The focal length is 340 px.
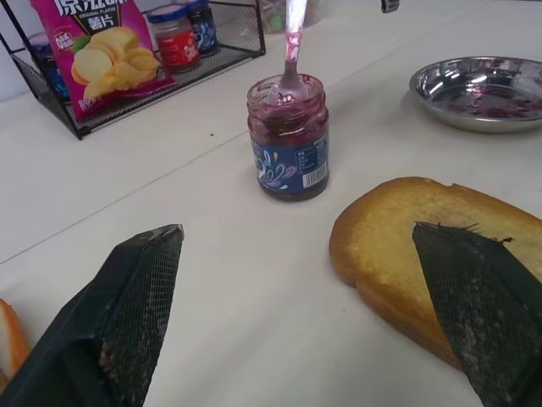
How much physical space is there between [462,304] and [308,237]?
0.158 metres

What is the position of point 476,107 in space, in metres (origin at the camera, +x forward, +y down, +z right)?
(0.322, -0.095, 0.197)

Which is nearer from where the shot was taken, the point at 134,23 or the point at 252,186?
the point at 252,186

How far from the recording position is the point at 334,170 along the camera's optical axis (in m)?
0.286

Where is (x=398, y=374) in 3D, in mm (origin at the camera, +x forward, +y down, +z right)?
(161, 81, 61)

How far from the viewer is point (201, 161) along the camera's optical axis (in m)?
0.323

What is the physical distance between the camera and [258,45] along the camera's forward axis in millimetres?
559

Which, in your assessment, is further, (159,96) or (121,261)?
(159,96)

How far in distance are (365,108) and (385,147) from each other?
0.076 meters

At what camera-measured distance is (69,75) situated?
0.386 meters

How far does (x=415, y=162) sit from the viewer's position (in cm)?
27.9

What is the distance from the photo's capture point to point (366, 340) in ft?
0.576

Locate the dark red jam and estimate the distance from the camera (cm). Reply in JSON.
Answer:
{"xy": [287, 128], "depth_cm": 21.9}

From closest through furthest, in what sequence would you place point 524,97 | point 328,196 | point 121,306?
point 121,306 < point 328,196 < point 524,97

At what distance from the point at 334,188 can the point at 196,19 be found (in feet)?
1.306

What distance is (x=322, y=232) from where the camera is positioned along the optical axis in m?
0.236

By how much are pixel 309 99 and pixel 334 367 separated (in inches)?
6.18

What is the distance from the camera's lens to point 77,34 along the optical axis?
0.366 meters
